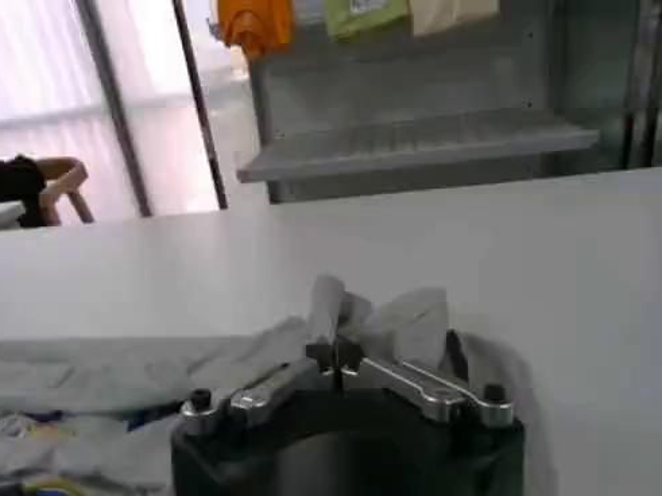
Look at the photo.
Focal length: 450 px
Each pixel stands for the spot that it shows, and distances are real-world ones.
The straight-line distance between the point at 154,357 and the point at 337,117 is one thousand two hundred eighty-two millimetres.
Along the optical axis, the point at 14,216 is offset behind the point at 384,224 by four hundred two millimetres.
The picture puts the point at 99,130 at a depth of one thousand nine hundred sixteen millimetres.
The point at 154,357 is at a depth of three hundred thirty-six millimetres.
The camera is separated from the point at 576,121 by one thousand one hundred seventy-five millimetres.
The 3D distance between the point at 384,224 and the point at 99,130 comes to one thousand eight hundred twelve millimetres.
